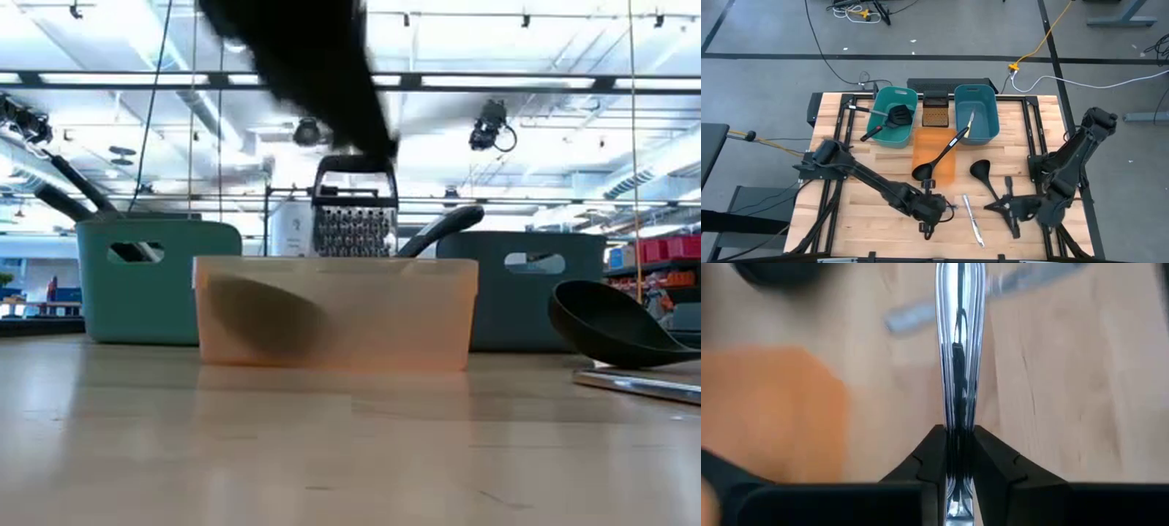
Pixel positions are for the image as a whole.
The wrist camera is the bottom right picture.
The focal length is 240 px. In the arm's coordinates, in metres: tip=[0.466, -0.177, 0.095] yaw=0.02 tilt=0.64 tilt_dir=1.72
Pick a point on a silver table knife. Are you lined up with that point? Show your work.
Silver table knife: pixel (958, 350)
Going straight down, the gripper lands at: (958, 438)
Error right in the image ≈ 0.001 m
Error up in the image ≈ 0.030 m
Image right, in the arm's axes = (cos(yaw), sin(yaw)) = (cos(0.02), sin(0.02)) = (1.000, 0.020)
Image up, in the arm's axes = (-sin(yaw), cos(yaw)) = (-0.020, 1.000)
Move = error right × image right + error up × image up = 0.001 × (1.000, 0.020) + 0.030 × (-0.020, 1.000) = (0.000, 0.030) m
New position = tip + move = (0.466, -0.177) + (0.000, 0.030) = (0.466, -0.147) m
Length of the move = √(0.000² + 0.030²) = 0.030 m
Lined up (within 0.02 m)? 0.030 ≥ 0.02, so no
